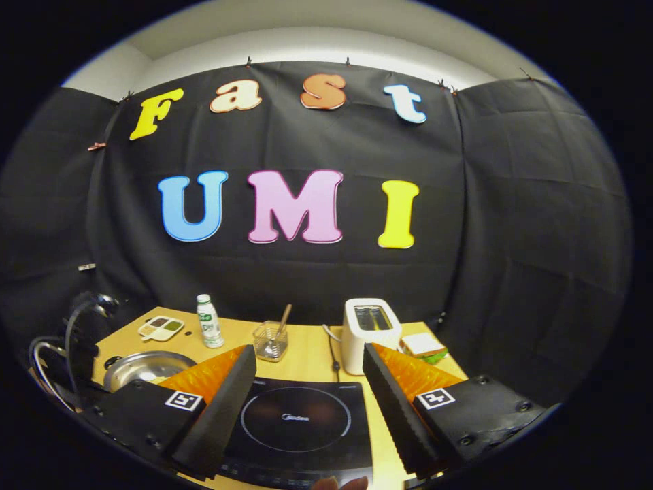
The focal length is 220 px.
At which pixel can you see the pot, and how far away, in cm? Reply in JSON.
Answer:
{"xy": [145, 367], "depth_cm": 32.8}

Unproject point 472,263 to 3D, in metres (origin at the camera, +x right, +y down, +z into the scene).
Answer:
(0.720, 0.093, 0.899)

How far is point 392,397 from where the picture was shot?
77mm

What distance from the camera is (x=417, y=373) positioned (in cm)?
9.3

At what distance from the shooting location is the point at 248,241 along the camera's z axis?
865mm

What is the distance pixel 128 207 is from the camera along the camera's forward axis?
691mm

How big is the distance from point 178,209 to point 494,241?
143.2 centimetres

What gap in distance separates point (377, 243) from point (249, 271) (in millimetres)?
561

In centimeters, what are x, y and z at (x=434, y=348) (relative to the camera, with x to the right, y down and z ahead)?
(31.3, 32.5, 49.7)

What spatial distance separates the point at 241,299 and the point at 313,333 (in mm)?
382

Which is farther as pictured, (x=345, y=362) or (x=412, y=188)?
(x=412, y=188)

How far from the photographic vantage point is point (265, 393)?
351mm

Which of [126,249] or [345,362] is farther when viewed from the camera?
[126,249]

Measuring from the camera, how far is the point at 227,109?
2.565ft

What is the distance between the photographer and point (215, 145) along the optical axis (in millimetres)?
796

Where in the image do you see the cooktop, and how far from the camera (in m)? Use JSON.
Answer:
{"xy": [294, 415], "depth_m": 0.290}

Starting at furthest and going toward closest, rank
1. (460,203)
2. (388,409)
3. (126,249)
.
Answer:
1. (460,203)
2. (126,249)
3. (388,409)

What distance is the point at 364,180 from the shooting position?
2.913 feet

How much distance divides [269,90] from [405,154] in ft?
2.464
